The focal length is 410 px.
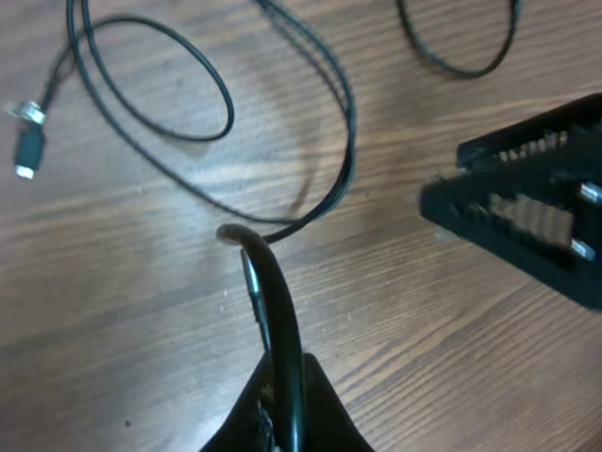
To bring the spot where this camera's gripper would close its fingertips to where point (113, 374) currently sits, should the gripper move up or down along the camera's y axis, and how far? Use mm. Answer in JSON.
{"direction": "down", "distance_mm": 59}

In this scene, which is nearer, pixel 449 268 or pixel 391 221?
pixel 391 221

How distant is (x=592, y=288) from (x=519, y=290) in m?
0.24

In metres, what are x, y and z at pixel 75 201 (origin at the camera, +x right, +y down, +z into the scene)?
(-0.136, -0.015, 0.243)

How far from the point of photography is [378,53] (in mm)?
316

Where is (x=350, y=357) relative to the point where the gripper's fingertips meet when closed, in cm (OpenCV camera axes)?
(4.0, 6.6, 21.6)

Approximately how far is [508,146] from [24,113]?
0.928 feet

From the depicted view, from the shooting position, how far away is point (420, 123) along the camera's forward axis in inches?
13.03

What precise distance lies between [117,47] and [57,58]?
35mm

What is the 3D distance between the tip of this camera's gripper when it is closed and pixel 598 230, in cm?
12.7

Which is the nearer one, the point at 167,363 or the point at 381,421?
the point at 167,363

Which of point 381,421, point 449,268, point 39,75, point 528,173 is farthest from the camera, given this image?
point 449,268

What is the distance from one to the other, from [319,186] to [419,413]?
8.05 inches

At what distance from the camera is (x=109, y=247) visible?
0.25m

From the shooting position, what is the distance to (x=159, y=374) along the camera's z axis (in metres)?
0.26

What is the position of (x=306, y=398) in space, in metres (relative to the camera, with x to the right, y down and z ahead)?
(0.001, 0.029, 0.070)

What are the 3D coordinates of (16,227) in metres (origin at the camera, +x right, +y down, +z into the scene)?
(-0.165, 0.001, 0.232)

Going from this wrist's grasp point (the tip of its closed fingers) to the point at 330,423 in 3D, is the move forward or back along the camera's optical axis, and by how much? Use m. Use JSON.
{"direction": "back", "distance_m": 0.034}

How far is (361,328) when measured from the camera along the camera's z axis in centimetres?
31.4

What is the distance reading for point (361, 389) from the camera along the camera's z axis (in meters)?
0.32

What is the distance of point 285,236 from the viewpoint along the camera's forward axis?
0.29 meters

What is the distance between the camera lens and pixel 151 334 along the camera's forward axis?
25.9 centimetres

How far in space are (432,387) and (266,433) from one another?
1.041 ft

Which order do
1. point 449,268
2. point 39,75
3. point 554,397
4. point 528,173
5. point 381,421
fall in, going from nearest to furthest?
point 528,173 < point 39,75 < point 381,421 < point 449,268 < point 554,397

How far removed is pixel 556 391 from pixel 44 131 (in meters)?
0.48

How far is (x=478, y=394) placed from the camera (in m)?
0.36

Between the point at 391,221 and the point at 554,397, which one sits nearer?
the point at 391,221
